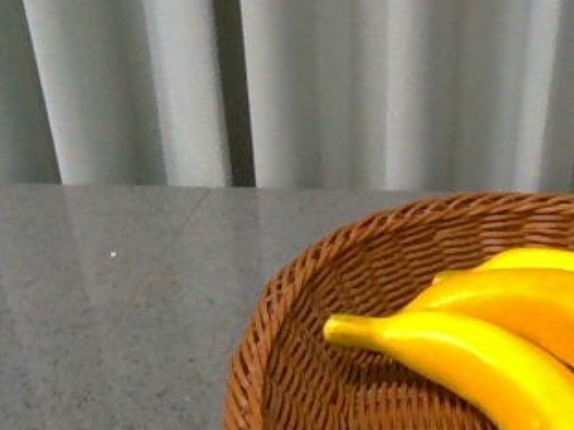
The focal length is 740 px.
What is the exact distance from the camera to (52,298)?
1.599 feet

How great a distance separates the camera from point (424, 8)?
594mm

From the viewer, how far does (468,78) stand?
25.25 inches

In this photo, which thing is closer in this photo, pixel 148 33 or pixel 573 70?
pixel 573 70

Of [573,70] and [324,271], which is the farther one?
[573,70]

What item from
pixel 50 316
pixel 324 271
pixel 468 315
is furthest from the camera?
pixel 50 316

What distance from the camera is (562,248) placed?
416 mm

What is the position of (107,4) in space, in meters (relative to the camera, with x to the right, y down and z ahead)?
(-0.148, -0.175, 0.665)

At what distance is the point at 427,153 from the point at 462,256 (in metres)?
0.237

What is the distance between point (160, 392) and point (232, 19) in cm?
35.6

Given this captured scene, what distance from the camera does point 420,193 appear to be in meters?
0.637

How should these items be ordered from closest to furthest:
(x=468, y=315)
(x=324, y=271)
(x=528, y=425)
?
(x=528, y=425) < (x=468, y=315) < (x=324, y=271)

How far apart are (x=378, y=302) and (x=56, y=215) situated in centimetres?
32.1

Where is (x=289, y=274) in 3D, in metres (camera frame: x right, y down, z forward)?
(0.002, 0.030, 0.360)

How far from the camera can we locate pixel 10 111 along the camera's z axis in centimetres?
69.8

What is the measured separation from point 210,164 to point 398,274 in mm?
299

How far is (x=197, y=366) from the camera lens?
404mm

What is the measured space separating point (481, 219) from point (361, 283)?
0.086 m

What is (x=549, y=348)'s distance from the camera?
309 mm

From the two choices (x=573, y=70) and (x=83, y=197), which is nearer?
(x=573, y=70)

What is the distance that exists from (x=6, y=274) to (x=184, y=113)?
0.714 feet

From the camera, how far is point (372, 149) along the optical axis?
2.189ft

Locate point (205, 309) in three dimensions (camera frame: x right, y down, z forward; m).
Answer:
(-0.050, 0.060, 0.463)
